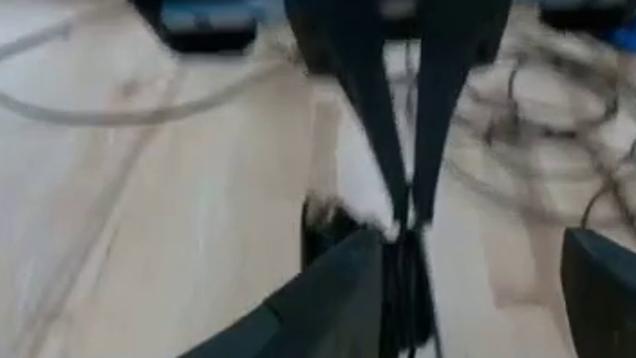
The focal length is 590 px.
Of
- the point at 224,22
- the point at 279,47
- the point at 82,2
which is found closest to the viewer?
the point at 224,22

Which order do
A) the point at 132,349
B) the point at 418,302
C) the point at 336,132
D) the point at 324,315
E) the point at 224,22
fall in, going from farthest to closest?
the point at 336,132, the point at 132,349, the point at 224,22, the point at 418,302, the point at 324,315

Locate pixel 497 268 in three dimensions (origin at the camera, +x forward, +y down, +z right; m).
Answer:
(0.265, 0.042, 0.085)

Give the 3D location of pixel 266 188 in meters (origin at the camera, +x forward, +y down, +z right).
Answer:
(0.315, 0.005, -0.025)

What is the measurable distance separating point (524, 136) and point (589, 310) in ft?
0.86

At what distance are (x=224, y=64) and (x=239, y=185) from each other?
124 millimetres

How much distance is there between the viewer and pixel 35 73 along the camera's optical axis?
1.335 ft

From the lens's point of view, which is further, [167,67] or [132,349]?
[167,67]

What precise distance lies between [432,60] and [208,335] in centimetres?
14.4

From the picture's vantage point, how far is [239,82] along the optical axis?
394mm

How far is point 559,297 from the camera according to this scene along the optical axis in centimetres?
24.9

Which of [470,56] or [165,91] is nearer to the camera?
[470,56]

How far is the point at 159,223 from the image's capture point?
11.79 inches

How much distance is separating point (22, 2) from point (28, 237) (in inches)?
10.53

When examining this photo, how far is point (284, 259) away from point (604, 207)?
168mm

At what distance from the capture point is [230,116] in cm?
36.5

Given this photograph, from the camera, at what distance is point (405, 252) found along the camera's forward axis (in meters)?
0.18

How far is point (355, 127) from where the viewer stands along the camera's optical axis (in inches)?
13.89

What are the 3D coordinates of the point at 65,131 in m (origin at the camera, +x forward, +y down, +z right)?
(0.359, -0.028, -0.141)

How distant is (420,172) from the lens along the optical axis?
0.606 feet

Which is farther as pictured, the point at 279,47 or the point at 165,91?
the point at 279,47

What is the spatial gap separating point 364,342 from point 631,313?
0.131 feet

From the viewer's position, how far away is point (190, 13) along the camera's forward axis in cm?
21.6
